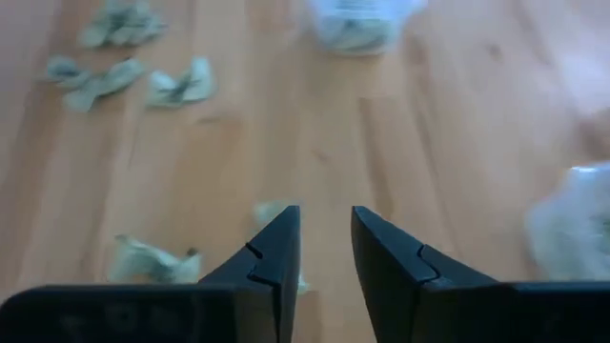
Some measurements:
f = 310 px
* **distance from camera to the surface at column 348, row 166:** 8.6 inches
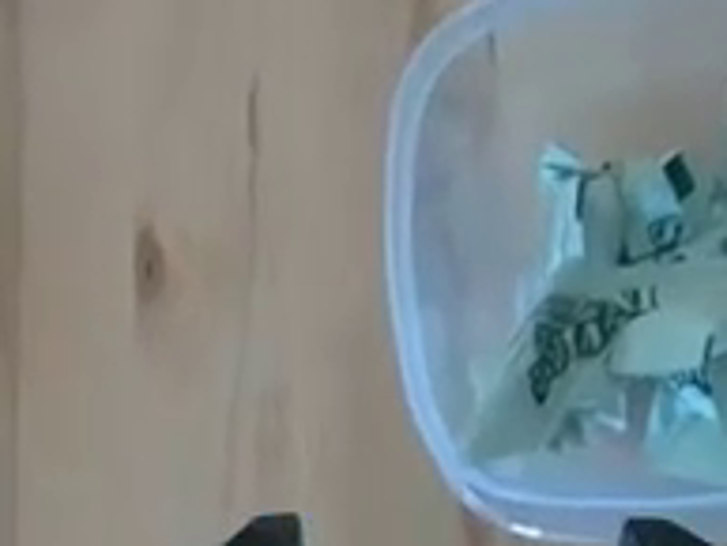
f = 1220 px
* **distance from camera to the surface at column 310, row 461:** 9.8 inches
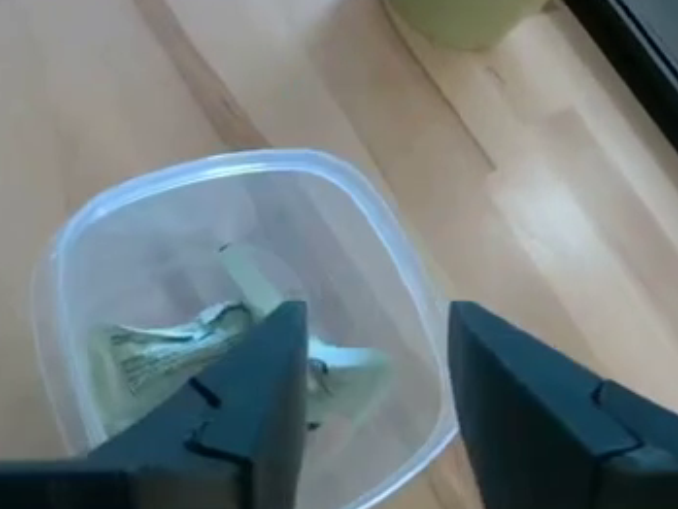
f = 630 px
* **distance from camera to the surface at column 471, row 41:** 11.4 inches
